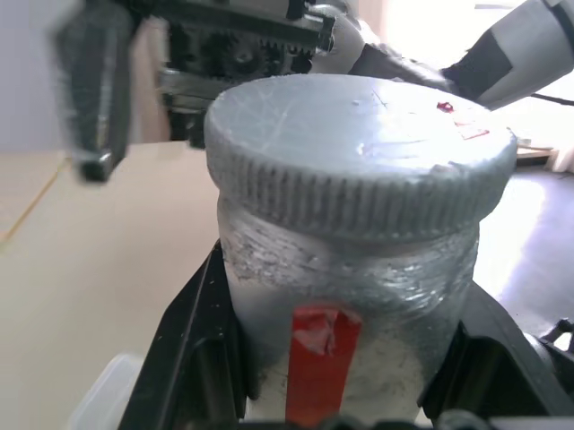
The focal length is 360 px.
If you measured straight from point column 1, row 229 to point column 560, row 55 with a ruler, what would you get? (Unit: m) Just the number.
0.546
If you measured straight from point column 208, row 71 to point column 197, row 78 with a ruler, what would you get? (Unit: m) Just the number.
0.004
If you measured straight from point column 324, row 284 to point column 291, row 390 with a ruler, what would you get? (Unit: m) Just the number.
0.023
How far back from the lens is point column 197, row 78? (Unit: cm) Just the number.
11.3
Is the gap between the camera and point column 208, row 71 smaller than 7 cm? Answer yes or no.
No
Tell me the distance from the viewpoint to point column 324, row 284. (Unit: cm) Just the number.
5.4
